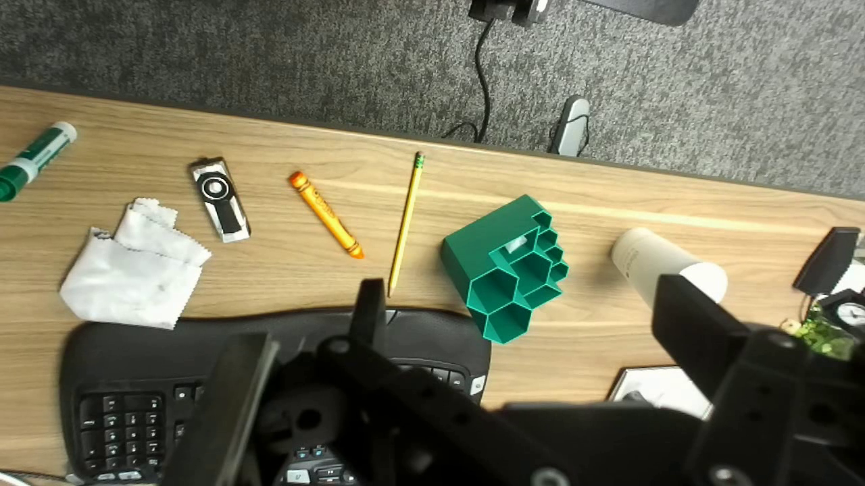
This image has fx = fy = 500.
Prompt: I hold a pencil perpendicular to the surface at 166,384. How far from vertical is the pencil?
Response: roughly 17 degrees

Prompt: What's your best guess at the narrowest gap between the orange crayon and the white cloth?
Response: roughly 107 mm

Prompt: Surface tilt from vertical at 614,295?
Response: roughly 90 degrees

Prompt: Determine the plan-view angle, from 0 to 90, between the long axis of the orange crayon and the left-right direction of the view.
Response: roughly 61 degrees

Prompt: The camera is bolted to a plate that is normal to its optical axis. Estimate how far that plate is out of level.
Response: roughly 33 degrees

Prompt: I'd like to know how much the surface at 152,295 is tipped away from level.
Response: roughly 11 degrees

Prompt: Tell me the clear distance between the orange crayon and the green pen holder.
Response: roughly 83 mm

